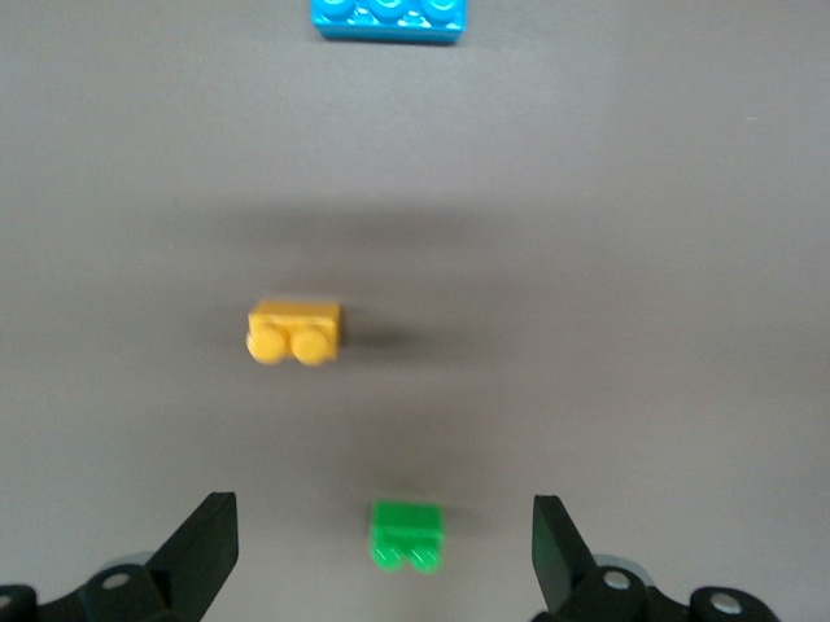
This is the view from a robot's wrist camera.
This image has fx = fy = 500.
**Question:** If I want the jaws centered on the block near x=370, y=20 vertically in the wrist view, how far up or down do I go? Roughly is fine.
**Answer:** 9 inches up

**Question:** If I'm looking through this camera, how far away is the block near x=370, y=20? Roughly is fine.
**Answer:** 12 inches

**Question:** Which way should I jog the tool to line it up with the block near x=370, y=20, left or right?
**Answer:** left

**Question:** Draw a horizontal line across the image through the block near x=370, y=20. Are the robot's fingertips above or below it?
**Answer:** below

